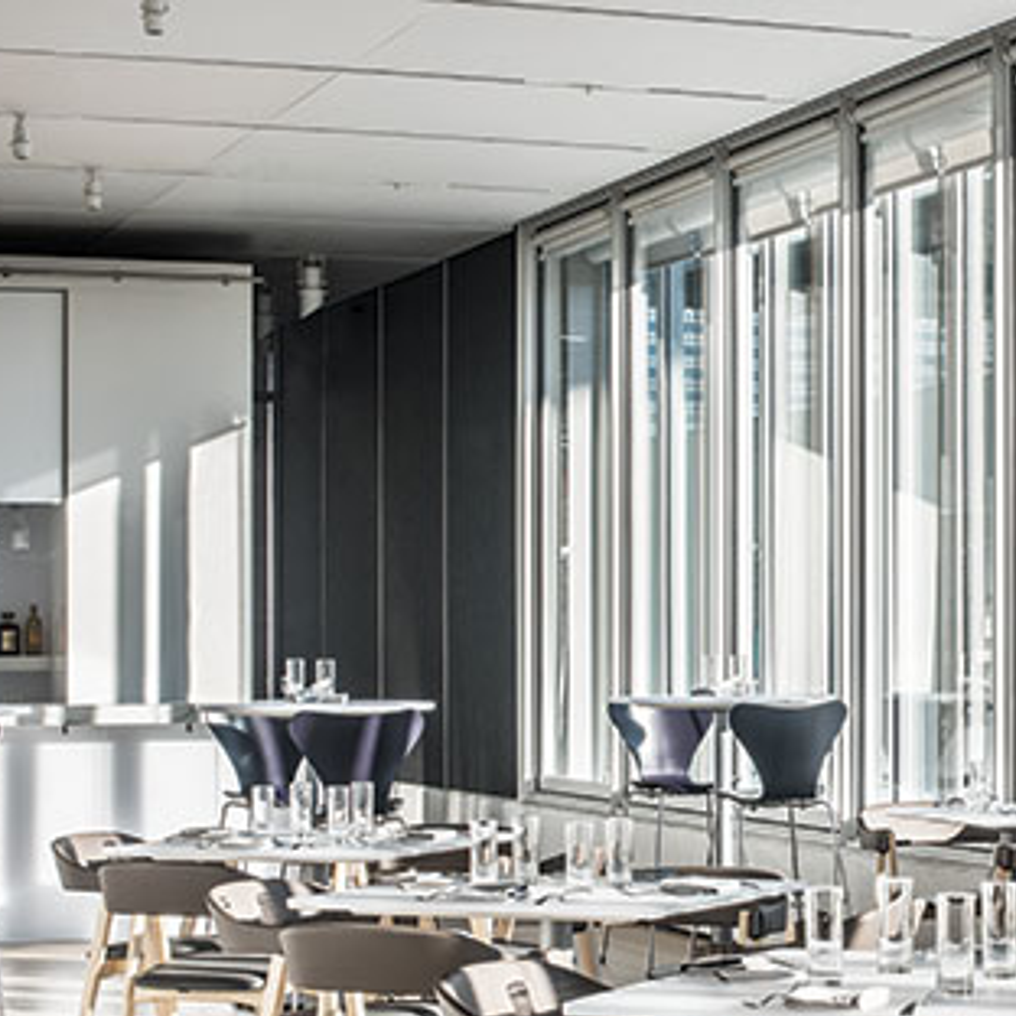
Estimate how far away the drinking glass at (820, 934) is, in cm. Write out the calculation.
Endpoints: (822, 885), (822, 982)
Real size: about 17.3 cm
Apparent size = 982 - 885 = 97 px
Focal length: about 2540 px
Distance = focal length * real size / apparent size = 2540 * 17.3 / 97 = 453.0 cm
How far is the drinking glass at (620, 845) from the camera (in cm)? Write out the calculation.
Endpoints: (618, 815), (618, 884)
Real size: about 16.4 cm
Apparent size = 884 - 815 = 69 px
Distance = focal length * real size / apparent size = 2540 * 16.4 / 69 = 603.7 cm
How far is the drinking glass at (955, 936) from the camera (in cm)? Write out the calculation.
Endpoints: (954, 892), (957, 992)
Real size: about 17.3 cm
Apparent size = sqrt((957 - 954)^2 + (992 - 892)^2) = 100 px
Distance = focal length * real size / apparent size = 2540 * 17.3 / 100 = 439.4 cm
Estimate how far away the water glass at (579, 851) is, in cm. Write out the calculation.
Endpoints: (581, 820), (581, 883)
Real size: about 15.1 cm
Apparent size = 883 - 820 = 63 px
Distance = focal length * real size / apparent size = 2540 * 15.1 / 63 = 608.8 cm
